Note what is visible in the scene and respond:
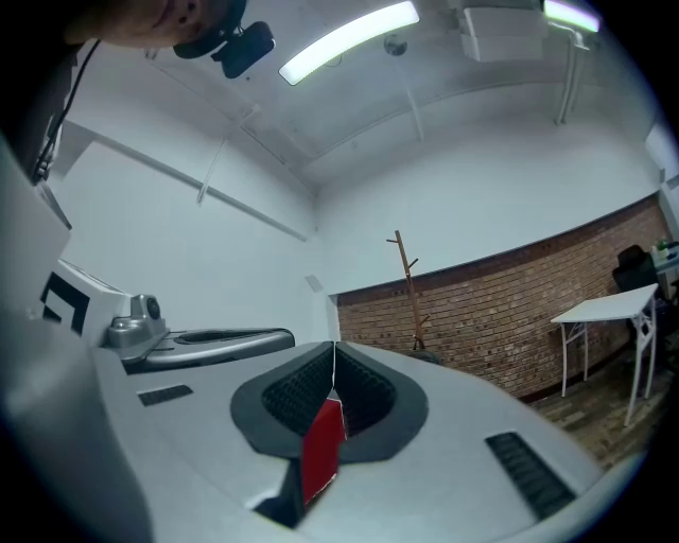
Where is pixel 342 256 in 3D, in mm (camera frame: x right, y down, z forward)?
(85, -130, 1882)

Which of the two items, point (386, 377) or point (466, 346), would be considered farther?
point (466, 346)

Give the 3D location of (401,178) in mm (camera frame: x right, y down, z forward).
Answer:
(778, -1034, 1662)

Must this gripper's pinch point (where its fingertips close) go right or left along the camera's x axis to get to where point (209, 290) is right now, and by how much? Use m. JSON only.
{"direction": "left", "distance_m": 0.872}

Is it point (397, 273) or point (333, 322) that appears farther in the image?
point (333, 322)

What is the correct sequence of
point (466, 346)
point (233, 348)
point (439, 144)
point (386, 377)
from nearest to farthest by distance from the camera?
point (386, 377), point (233, 348), point (466, 346), point (439, 144)

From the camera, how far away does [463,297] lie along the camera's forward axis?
122.2cm

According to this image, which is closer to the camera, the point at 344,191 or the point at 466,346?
the point at 466,346

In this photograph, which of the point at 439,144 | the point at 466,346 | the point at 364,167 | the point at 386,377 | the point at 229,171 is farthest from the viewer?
the point at 364,167

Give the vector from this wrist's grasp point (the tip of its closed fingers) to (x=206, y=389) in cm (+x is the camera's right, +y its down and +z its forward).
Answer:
(-4.4, -0.4, -6.2)

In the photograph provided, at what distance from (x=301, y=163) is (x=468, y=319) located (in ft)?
8.83

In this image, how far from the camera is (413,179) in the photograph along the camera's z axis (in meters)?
1.58

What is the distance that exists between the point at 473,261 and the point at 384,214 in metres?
1.01

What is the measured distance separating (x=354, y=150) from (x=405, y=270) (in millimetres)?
1758

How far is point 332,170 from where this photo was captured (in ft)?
6.98

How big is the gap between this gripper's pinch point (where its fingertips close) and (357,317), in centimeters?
175.3

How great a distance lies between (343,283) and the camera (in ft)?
5.87

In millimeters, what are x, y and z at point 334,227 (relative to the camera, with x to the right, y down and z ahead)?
(-2, -514, 2043)

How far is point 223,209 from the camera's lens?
3.826 feet

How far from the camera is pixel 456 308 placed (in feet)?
4.05

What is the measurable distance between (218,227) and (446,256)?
1.95m

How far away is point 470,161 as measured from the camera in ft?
4.05

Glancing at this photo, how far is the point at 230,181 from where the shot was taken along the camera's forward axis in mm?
1221

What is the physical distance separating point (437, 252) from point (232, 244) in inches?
70.20

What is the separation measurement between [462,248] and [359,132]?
172.4 cm

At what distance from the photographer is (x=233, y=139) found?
1.30 m

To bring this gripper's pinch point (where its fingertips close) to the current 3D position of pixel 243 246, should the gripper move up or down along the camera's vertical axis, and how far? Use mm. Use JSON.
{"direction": "up", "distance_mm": 230}
